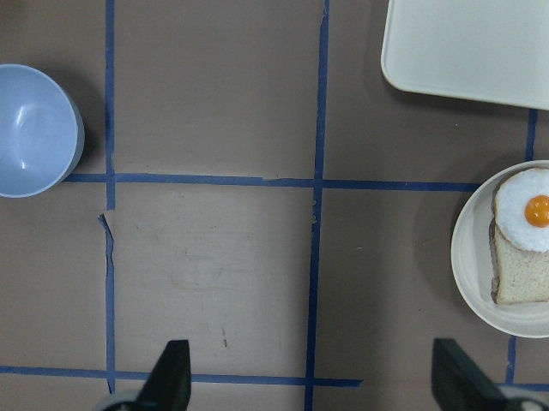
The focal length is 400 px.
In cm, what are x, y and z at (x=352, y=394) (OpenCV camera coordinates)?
(9.1, 22.7, 48.2)

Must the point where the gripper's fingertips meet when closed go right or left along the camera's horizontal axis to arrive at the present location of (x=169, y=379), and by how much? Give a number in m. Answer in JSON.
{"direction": "left", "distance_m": 0.045}

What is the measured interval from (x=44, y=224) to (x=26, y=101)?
14.1cm

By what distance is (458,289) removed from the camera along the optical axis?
0.47 meters

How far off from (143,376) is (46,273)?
169 mm

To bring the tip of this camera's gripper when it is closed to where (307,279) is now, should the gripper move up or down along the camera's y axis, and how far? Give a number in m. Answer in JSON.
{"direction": "down", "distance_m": 0.028}

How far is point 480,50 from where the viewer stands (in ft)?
1.46

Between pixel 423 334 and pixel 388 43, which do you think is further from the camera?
pixel 423 334

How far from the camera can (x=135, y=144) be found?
1.506ft

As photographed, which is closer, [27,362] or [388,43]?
[388,43]

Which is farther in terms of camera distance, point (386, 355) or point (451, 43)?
point (386, 355)

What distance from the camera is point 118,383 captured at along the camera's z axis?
0.48m

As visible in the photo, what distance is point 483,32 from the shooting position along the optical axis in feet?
1.46

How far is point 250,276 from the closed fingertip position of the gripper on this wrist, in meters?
0.31

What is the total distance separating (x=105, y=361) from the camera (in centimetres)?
48.0

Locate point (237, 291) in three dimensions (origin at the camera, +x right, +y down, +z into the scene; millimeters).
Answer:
(-47, 100, 472)

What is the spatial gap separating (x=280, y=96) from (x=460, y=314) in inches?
13.13

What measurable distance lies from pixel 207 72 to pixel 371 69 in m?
0.19

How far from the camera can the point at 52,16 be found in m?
0.45

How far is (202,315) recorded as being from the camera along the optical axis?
47.5cm

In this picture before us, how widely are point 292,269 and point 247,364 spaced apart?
0.422 feet

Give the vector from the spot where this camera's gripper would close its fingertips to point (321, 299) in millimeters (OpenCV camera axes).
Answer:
(40, 52, 312)

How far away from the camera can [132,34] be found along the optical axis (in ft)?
1.47

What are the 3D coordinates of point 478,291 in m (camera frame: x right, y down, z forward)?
(0.234, 0.098, 0.461)

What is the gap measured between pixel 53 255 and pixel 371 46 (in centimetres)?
44.1
